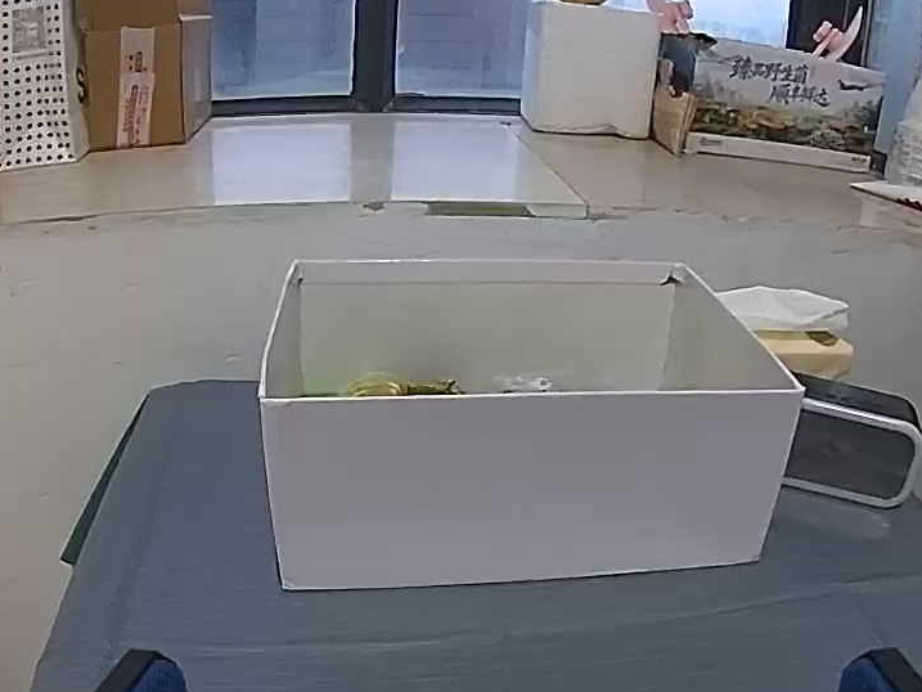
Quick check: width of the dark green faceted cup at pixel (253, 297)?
not in the image
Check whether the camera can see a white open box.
yes
